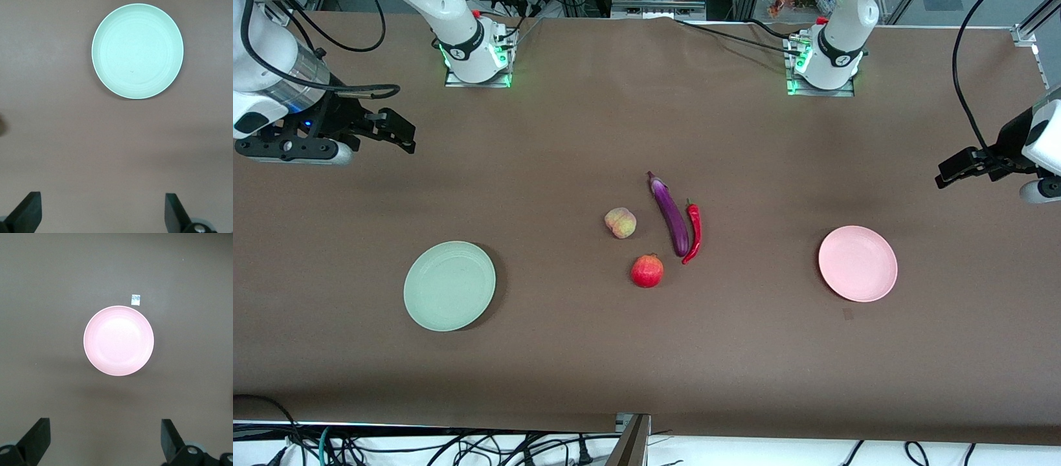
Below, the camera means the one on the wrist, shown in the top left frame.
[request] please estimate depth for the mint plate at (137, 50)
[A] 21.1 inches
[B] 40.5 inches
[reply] A
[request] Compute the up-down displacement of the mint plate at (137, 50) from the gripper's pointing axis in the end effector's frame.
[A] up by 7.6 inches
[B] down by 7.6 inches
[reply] A
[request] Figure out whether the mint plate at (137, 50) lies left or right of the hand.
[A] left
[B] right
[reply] B
